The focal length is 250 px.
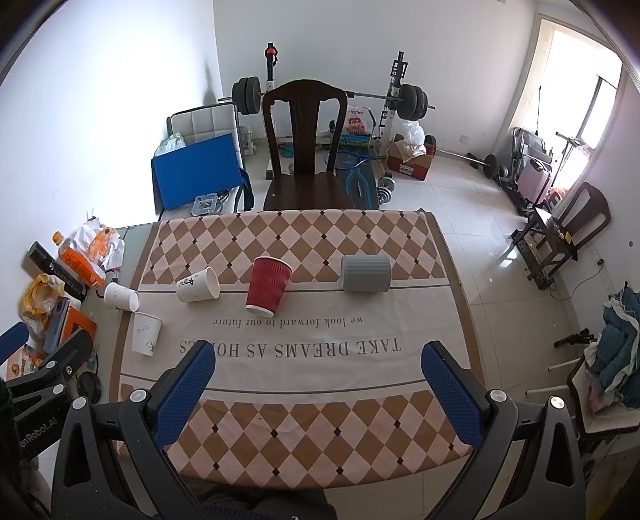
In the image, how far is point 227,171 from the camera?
111.4cm

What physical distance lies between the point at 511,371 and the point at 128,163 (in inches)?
90.43

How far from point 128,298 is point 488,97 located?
309.5cm

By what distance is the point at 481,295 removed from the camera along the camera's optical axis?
137.1 centimetres

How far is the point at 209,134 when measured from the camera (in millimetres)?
1098

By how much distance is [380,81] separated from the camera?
1.61m

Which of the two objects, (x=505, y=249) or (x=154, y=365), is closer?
(x=154, y=365)

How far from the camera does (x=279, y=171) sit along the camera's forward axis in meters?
1.29

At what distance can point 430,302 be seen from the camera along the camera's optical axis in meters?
0.55

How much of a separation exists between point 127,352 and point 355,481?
1.909 ft

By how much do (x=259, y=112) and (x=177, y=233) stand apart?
1813mm

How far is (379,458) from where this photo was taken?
36.4cm

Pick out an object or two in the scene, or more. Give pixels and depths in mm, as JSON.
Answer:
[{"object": "red ribbed paper cup", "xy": [267, 289], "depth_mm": 481}, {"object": "grey ribbed cup", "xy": [365, 274], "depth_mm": 500}, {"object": "plain white cup", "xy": [121, 297], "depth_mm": 459}]

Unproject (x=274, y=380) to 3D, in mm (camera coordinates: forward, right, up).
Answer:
(447, -86, -213)

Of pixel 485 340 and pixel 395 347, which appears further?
pixel 485 340

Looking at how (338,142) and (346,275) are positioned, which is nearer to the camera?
(346,275)

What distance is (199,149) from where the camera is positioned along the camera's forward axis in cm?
101.5

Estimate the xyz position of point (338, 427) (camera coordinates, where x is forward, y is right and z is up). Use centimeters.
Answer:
(40.0, 3.7, -29.6)
